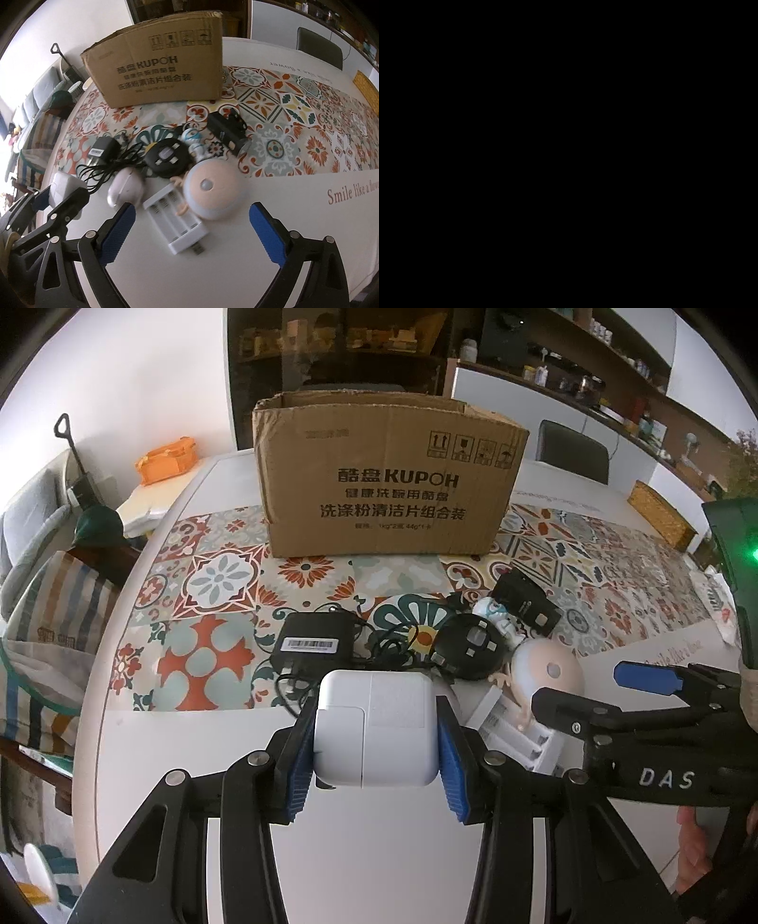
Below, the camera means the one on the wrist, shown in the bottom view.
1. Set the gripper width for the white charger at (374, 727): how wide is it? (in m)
0.041
